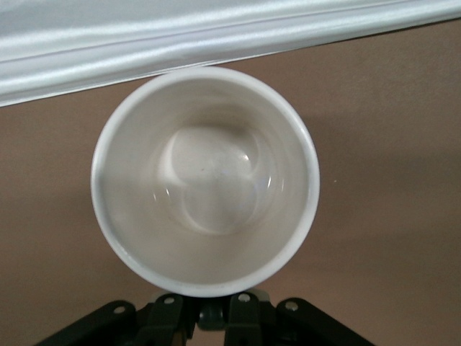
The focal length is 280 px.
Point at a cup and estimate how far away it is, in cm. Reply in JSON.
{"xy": [205, 176], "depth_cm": 18.9}
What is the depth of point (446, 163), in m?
0.216
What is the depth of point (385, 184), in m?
0.222
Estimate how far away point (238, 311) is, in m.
0.107
